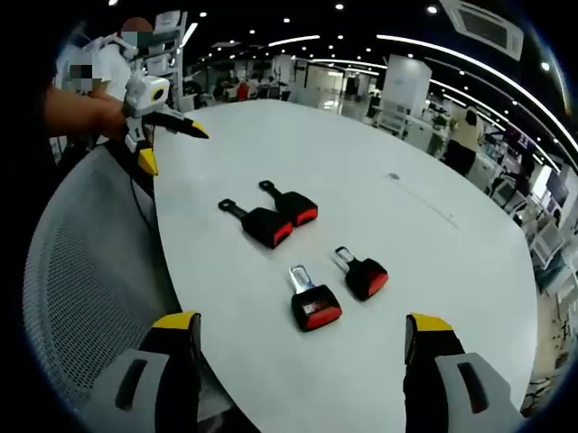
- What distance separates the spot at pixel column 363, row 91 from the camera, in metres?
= 3.930
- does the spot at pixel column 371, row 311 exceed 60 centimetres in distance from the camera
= Nope
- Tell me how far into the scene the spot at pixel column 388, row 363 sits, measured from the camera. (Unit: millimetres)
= 175
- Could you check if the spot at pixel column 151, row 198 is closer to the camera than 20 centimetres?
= Nope
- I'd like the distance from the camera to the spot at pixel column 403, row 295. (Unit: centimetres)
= 25.2
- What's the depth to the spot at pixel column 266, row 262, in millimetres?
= 281
